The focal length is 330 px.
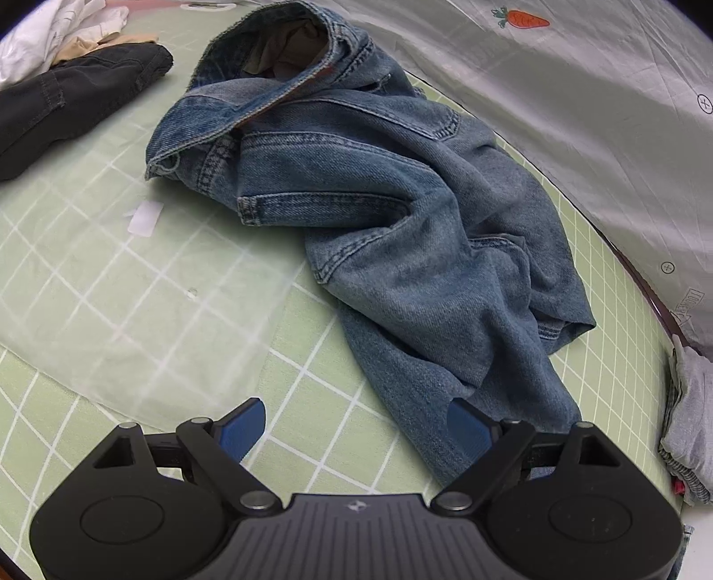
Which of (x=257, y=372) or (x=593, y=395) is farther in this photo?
(x=593, y=395)

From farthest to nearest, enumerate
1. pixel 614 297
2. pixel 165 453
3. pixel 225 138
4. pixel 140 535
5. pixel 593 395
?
pixel 614 297
pixel 593 395
pixel 225 138
pixel 165 453
pixel 140 535

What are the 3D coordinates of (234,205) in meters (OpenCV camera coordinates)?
(-0.081, -0.066, 0.186)

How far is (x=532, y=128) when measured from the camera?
1.136 feet

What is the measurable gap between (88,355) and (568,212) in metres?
0.574

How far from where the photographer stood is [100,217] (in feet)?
0.583

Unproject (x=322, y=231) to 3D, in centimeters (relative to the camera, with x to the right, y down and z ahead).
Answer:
(-2.7, -5.4, 21.6)

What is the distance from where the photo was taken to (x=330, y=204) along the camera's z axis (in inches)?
7.57

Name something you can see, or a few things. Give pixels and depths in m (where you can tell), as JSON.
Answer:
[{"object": "black garment", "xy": [66, 107]}, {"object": "green checked sheet", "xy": [55, 418]}, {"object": "grey carrot-print curtain", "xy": [580, 111], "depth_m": 0.285}]

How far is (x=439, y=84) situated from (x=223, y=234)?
358 mm

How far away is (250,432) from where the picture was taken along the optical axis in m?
0.109

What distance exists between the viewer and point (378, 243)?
0.608 feet

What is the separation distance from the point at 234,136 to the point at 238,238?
7.2 centimetres

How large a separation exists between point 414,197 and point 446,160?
0.042 m

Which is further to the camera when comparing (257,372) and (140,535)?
(257,372)

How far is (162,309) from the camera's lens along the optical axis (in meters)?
0.179

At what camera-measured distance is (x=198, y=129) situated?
0.149m

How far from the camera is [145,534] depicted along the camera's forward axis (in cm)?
3.8
